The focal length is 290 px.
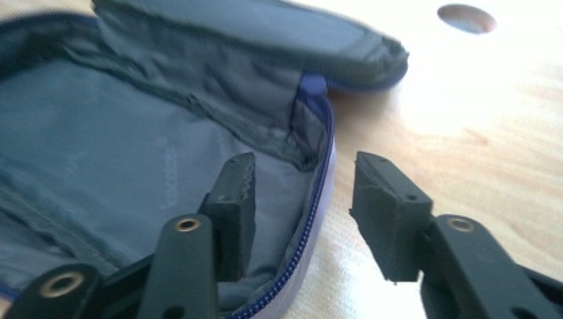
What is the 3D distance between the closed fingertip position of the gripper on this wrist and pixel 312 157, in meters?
0.04

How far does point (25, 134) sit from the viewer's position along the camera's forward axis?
156 millimetres

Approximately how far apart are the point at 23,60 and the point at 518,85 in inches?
12.97

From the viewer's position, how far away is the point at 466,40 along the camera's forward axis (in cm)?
22.9

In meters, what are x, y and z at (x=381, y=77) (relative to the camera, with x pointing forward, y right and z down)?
(0.144, 0.051, -0.041)

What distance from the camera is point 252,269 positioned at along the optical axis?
0.10m

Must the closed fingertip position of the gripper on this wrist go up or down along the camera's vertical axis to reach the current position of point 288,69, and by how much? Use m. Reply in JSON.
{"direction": "up", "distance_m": 0.051}

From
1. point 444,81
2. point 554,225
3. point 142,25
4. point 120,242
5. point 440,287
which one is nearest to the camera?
point 440,287

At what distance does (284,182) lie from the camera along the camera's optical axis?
0.14m

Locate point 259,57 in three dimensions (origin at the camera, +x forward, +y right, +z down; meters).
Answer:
(0.150, -0.011, -0.053)

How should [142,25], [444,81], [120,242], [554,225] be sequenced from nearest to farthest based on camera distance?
[120,242] → [554,225] → [142,25] → [444,81]

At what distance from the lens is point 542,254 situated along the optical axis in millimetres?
136

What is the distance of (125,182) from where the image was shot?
14.4cm

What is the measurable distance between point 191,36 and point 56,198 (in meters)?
0.11

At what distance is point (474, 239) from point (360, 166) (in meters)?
0.04

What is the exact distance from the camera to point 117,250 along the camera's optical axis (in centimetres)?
12.2

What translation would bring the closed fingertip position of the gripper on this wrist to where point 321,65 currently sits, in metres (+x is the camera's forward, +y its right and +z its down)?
(0.026, 0.011, -0.051)

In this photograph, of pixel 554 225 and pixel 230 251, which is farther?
pixel 554 225

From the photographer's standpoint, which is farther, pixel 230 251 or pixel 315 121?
pixel 315 121

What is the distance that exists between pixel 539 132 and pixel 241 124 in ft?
0.60

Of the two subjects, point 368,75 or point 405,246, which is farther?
point 368,75

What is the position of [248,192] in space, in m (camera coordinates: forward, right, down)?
(0.080, -0.009, 0.009)

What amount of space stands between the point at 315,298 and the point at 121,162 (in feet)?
0.39

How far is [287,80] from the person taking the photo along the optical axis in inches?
5.78

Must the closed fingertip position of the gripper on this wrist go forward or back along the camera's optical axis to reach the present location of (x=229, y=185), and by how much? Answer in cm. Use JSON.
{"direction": "back", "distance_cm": 3.4}

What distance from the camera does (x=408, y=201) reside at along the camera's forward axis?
71mm

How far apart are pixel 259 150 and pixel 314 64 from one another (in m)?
0.05
